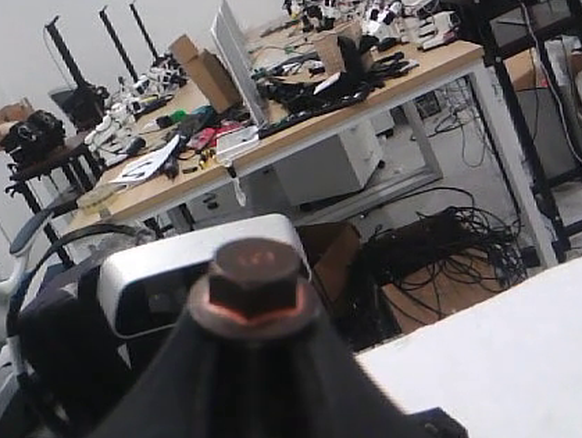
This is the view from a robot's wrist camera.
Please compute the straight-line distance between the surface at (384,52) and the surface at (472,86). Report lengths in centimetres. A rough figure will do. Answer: 32 cm
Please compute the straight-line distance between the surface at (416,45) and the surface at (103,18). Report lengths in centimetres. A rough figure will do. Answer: 208 cm
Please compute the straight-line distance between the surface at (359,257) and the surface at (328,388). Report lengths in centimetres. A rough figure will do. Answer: 214 cm
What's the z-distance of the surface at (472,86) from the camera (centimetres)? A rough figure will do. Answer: 183 cm
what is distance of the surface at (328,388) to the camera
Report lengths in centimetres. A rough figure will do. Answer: 9 cm
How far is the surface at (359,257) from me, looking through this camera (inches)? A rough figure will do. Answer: 87 in
